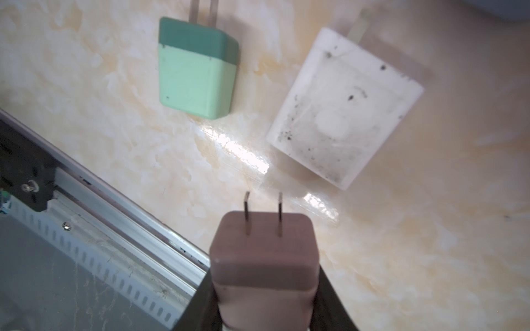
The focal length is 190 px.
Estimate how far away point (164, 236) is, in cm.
18.7
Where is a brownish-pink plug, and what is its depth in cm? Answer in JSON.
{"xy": [264, 258], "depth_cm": 6.5}
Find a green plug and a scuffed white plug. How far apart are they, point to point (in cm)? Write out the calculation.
Green plug: at (197, 72), depth ≈ 10.4 cm
Scuffed white plug: at (344, 109), depth ≈ 8.8 cm
Gap across the image ≈ 7.9 cm
Depth gap = 10.4 − 8.8 = 1.6 cm
Straight-line distance = √(gap across the image² + depth gap²) = √(7.9² + 1.6²) = 8.1 cm
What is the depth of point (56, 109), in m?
0.169
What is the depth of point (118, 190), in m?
0.182
